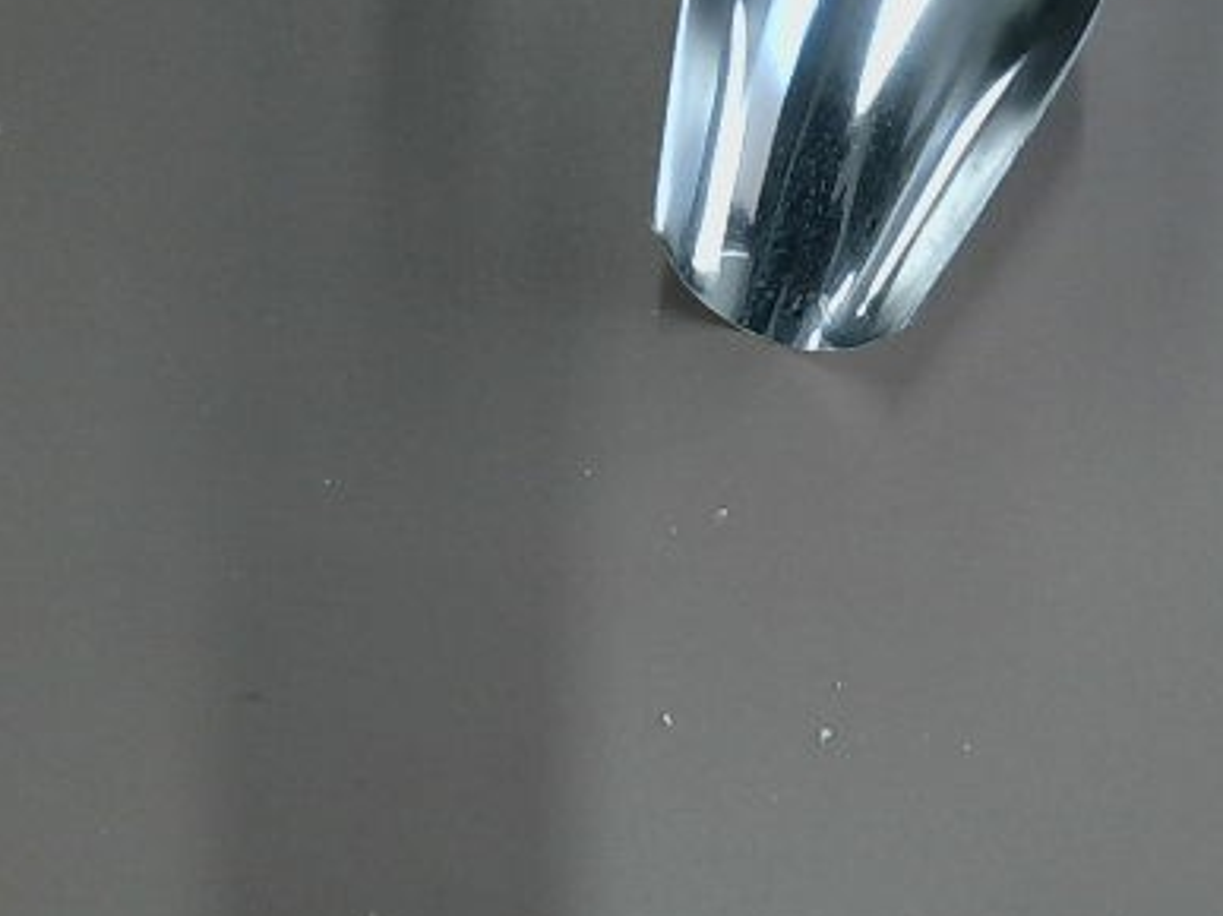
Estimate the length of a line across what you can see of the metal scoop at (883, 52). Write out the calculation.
True span ≈ 9.0 cm
Endpoints: (680, 19), (1057, 81)
Span in pixels = √((1057 − 680)² + (81 − 19)²) = 382 px
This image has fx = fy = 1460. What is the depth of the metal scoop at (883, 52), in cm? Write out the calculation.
Distance = focal length × true span / span in pixels = 1460 × 9.0 / 382 = 34.4 cm
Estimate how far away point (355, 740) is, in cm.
37.5
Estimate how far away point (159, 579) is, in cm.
37.4
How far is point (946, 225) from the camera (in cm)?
35.2
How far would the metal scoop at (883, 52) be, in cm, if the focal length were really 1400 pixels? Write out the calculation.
Distance = focal length × true span / span in pixels = 1400 × 9.0 / 382 = 33.0 cm
